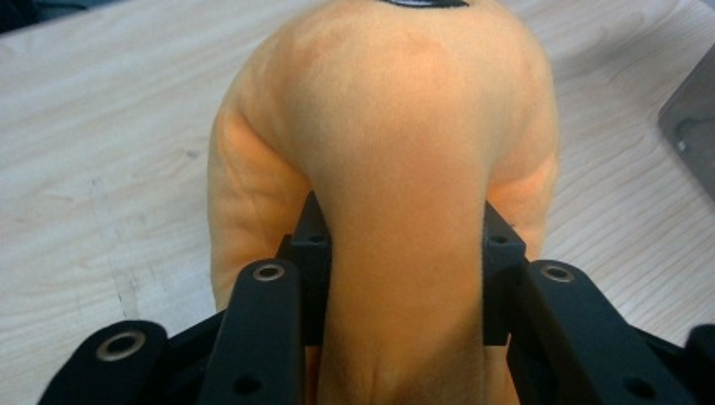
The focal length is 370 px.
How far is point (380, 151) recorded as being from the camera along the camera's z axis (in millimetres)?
78

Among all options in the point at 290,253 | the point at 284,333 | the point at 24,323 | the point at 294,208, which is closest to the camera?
the point at 284,333

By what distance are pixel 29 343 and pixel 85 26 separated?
0.891ft

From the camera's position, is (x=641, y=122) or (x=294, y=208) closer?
(x=294, y=208)

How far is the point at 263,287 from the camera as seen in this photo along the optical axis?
6.9cm

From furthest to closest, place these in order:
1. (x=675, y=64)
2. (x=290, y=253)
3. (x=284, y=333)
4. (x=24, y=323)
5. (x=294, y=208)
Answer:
1. (x=675, y=64)
2. (x=24, y=323)
3. (x=294, y=208)
4. (x=290, y=253)
5. (x=284, y=333)

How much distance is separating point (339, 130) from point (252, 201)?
53 mm

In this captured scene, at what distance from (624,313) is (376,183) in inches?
7.61

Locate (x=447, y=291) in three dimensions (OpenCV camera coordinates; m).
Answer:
(0.019, 0.018, 0.075)

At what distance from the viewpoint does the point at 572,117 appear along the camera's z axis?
0.261 meters

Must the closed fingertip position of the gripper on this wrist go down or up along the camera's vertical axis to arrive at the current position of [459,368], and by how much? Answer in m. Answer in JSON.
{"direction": "down", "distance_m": 0.027}

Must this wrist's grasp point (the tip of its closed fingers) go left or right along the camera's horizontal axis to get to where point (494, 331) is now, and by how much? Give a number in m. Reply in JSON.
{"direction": "right", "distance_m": 0.021}

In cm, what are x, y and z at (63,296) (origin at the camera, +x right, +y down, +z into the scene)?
(-16.7, 5.3, 20.6)

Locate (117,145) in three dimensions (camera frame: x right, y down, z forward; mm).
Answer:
(-169, -40, 256)

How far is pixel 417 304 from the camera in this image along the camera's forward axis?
0.075 m

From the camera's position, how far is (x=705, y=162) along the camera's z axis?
0.239 meters

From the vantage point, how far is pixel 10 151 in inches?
10.09

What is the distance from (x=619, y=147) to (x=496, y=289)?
230 mm

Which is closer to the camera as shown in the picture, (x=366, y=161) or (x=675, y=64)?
(x=366, y=161)

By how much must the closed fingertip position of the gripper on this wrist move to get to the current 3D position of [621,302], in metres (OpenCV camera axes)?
(0.134, 0.047, 0.084)

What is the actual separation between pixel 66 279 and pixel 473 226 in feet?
0.779

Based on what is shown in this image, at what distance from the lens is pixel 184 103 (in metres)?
0.274

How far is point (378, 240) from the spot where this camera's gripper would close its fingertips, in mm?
38

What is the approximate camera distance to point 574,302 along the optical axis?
65 millimetres

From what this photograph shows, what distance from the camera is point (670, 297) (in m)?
0.199

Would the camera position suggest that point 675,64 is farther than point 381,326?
Yes

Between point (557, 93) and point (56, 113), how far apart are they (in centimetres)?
37.6
